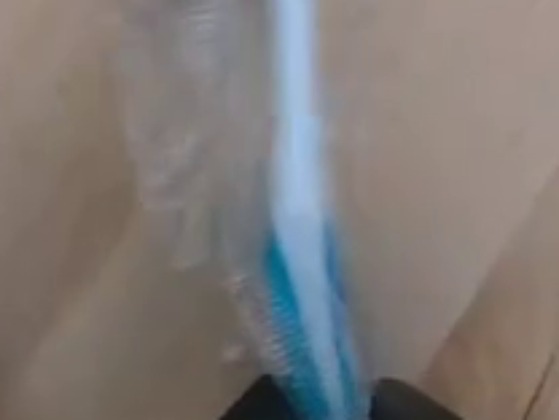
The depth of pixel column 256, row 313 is ten centimetres.
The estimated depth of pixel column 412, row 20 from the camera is eleven centimetres.
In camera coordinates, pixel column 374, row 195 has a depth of eleven centimetres.
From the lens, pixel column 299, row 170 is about ten centimetres away.
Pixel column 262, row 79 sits ten centimetres from the camera.
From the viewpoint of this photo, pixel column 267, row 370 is ten centimetres away.
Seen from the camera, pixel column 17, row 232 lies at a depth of eleven centimetres.
